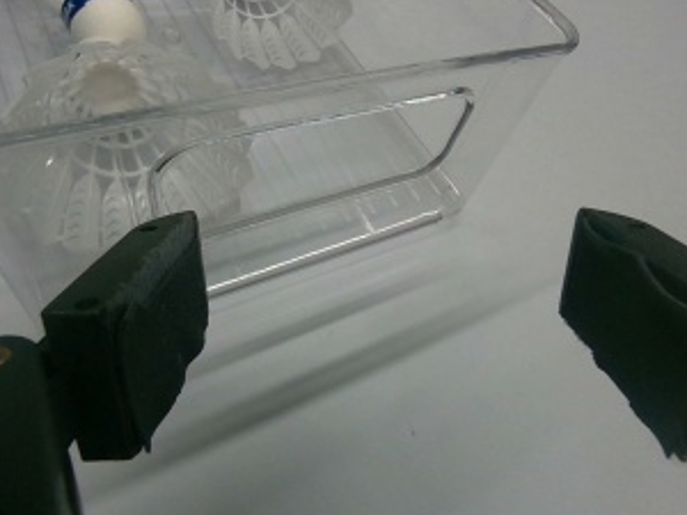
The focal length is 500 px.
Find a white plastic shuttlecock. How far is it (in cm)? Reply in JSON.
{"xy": [278, 24], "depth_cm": 23.1}
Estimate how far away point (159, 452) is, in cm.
12.7
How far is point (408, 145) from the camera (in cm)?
21.6
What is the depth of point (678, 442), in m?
0.08
